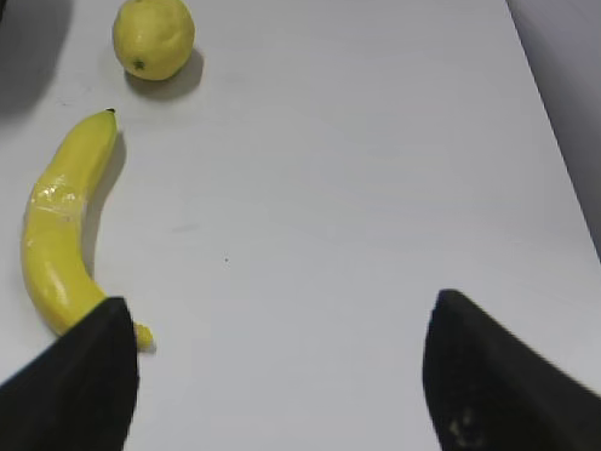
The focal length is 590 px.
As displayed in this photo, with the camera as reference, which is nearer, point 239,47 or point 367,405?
point 367,405

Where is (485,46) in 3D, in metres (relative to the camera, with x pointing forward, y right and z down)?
(0.599, 0.185, -0.179)

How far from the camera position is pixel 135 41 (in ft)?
1.498

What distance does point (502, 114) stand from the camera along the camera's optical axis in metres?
0.535

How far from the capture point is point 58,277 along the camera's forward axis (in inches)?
13.29

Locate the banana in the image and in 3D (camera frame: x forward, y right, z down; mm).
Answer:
[56,235], at (356, -146, 6)

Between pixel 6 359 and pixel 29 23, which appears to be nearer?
pixel 6 359

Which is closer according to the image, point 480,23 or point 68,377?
point 68,377

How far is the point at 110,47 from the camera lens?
1.753 feet

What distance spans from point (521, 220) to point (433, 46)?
221mm

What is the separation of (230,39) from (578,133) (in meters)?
0.343

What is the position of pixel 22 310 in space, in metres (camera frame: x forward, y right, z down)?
(0.364, -0.170, 0.052)

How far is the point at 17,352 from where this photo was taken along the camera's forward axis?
1.138 feet

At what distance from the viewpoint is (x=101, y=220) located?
41.6 cm

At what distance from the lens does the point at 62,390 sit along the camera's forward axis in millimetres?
84

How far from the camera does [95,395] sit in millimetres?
96

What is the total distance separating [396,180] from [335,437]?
0.213 metres

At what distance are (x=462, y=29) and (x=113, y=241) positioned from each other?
0.418 meters
